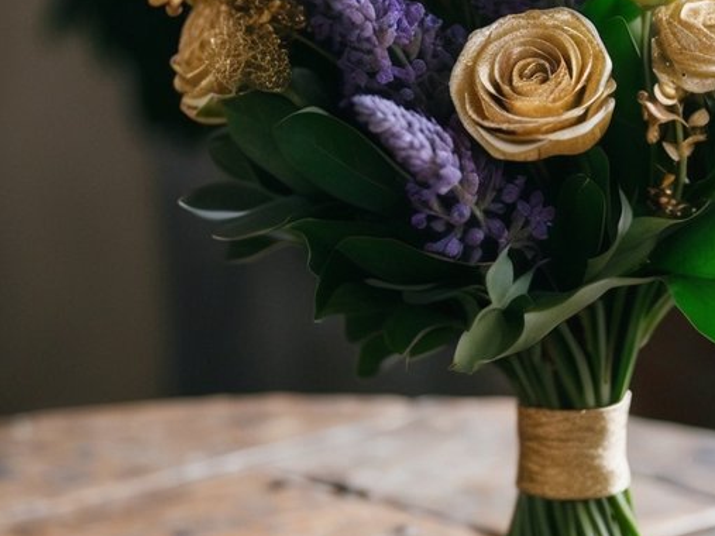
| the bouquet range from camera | 959 mm. |
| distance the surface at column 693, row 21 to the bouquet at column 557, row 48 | 39 mm. |
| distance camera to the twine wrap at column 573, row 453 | 1044 mm. |
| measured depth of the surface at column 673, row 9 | 963 mm. |
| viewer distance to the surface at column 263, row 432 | 1391 mm. |
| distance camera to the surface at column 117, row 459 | 1358 mm. |
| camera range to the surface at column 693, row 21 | 958 mm. |
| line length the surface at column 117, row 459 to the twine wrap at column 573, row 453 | 366 mm. |
